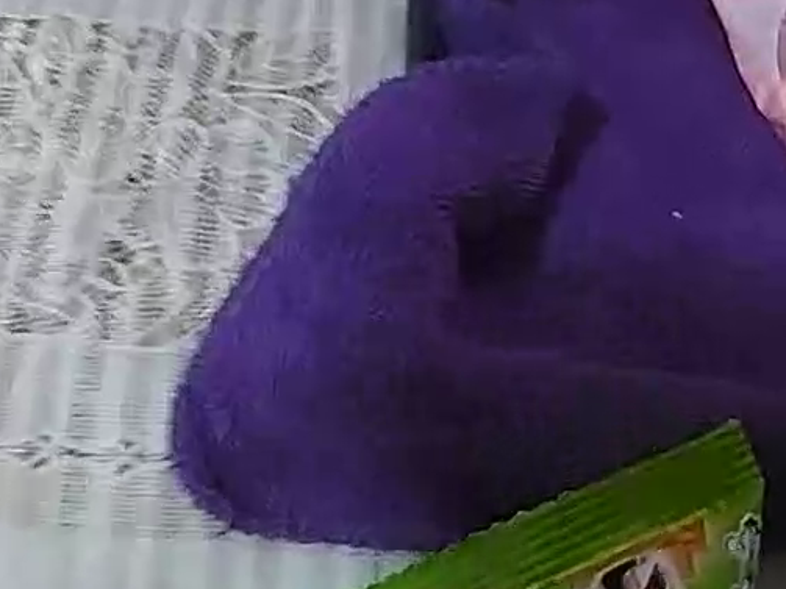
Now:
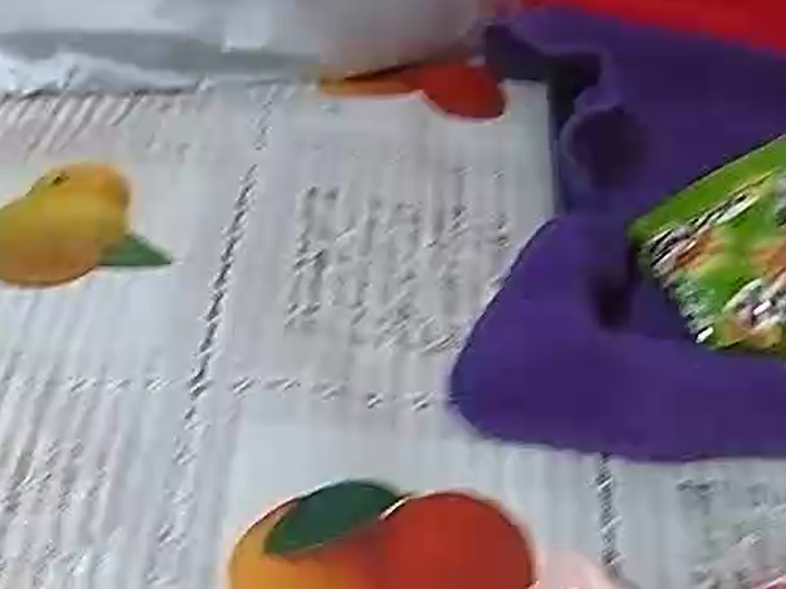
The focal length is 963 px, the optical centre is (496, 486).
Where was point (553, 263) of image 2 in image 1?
[376, 185]
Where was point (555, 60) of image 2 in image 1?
out of view
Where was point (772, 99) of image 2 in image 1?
out of view
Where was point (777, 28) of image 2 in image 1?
out of view
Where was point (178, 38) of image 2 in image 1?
out of view
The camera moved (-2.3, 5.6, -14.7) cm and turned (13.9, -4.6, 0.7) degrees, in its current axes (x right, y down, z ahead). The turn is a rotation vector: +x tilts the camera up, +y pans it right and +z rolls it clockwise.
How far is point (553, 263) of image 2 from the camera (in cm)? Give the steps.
Match in image 1: (376, 185)
Lens distortion: too large to triangulate
Depth ≈ 28.1 cm
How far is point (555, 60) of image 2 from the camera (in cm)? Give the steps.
Match in image 1: out of view, so can't triangulate
Depth ≈ 34.8 cm
